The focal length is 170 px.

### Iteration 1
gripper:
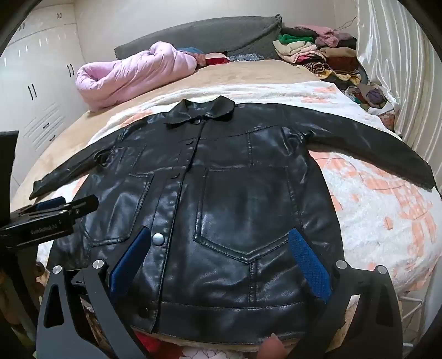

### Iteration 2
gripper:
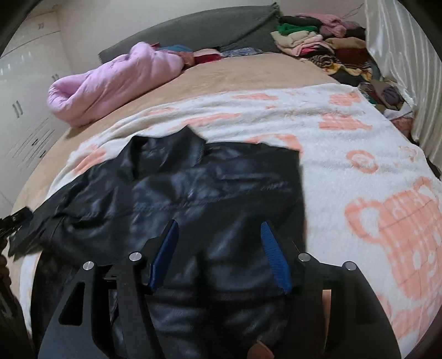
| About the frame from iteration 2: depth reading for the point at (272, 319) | 4.0 in. |
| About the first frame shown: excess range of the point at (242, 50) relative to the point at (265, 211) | 51.6 in. |
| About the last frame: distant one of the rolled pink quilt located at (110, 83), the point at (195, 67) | The point at (195, 67). |
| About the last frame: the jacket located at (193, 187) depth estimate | 7.8 in. |
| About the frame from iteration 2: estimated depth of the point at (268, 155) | 8.4 in. |
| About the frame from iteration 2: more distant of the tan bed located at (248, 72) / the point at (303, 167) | The tan bed located at (248, 72). |
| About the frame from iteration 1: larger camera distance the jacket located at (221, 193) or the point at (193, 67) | The point at (193, 67). |
